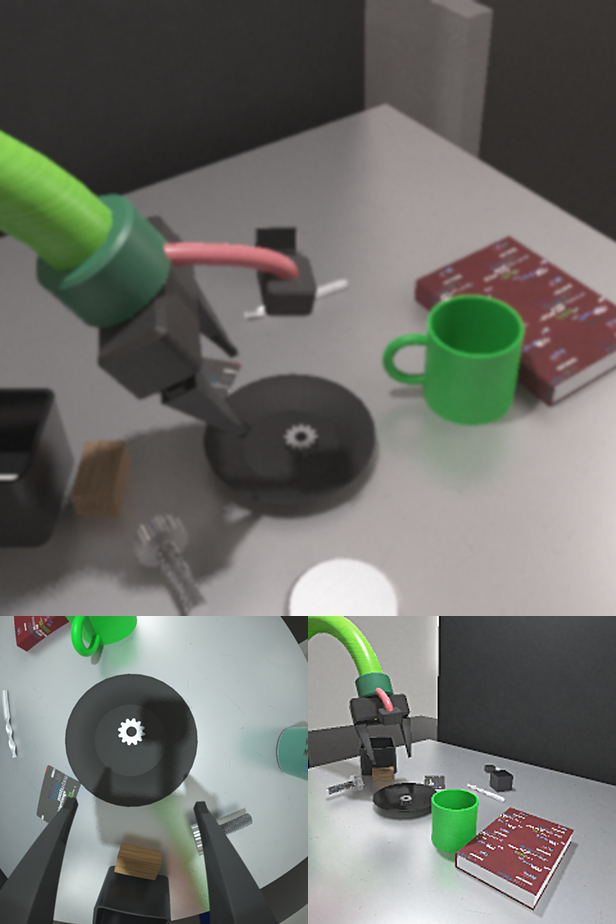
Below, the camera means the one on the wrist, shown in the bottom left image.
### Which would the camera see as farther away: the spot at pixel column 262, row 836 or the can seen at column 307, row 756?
spot at pixel column 262, row 836

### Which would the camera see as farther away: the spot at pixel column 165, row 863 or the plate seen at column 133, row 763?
spot at pixel column 165, row 863

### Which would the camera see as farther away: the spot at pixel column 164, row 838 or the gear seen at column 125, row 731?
spot at pixel column 164, row 838

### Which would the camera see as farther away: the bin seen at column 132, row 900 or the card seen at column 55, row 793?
card

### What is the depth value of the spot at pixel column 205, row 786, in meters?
0.184

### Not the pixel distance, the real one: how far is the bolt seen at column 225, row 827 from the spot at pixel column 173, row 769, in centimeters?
9.4

